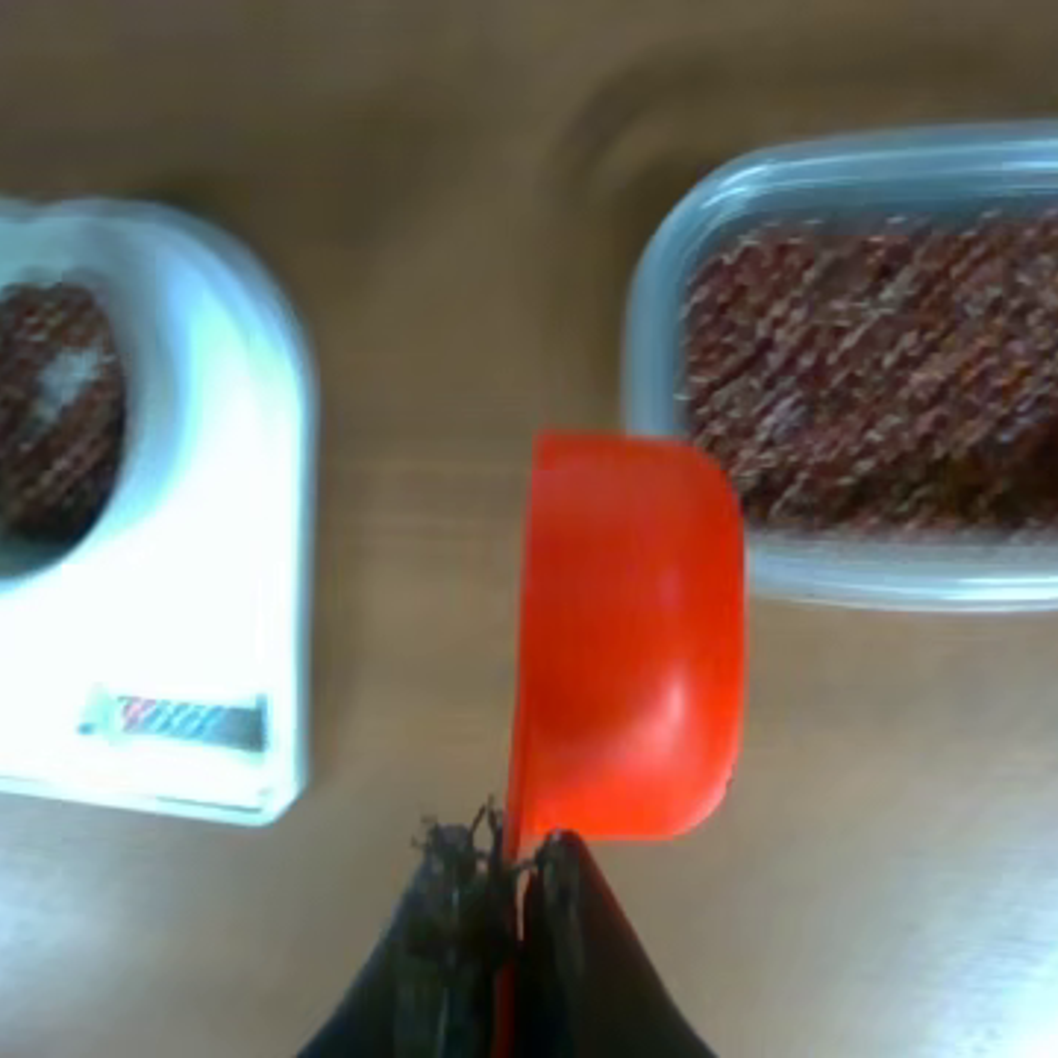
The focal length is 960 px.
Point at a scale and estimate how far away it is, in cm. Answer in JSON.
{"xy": [116, 659], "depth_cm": 36.0}
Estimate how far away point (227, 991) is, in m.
0.379
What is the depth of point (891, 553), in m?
0.255
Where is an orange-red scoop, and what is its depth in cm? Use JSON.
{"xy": [627, 730], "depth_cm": 10.3}
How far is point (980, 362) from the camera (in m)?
0.275
